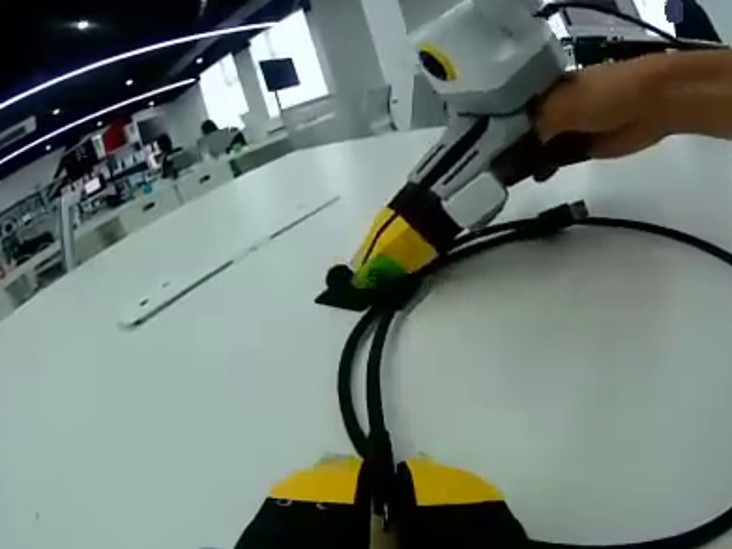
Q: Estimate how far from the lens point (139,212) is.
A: Around 75.5 inches.
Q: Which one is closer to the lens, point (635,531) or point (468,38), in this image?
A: Point (635,531).
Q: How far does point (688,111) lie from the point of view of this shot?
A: Around 6.1 inches.
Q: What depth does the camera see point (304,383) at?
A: Around 7.5 inches.
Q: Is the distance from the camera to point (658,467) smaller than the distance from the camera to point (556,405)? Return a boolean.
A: True
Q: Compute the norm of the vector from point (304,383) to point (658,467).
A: Around 6.3 inches.
